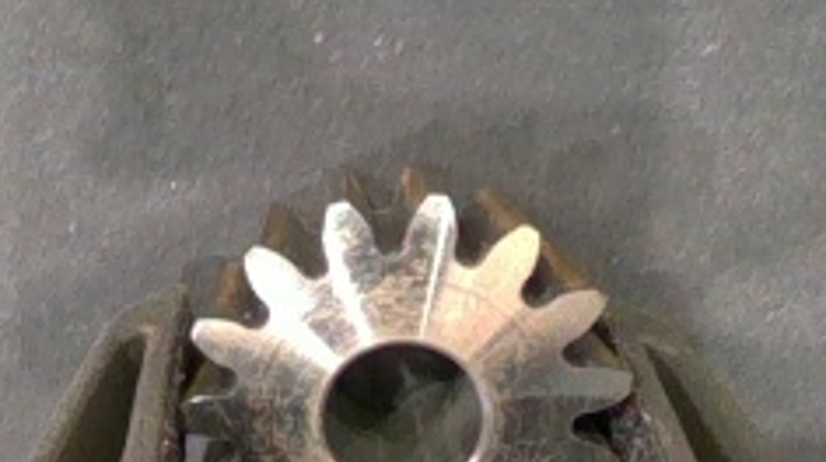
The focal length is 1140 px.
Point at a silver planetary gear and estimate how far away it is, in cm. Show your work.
Pixel: (397, 414)
Endpoints: (243, 456), (560, 357)
Size in pixels = √((560 − 243)² + (456 − 357)²) = 332 px
Physical size ≈ 3.2 cm
Distance from the camera = focal length × physical size / size in pixels = 1140 × 3.2 / 332 = 11.0 cm
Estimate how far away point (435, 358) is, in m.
0.111
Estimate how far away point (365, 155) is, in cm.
12.2
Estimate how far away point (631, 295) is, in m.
0.126
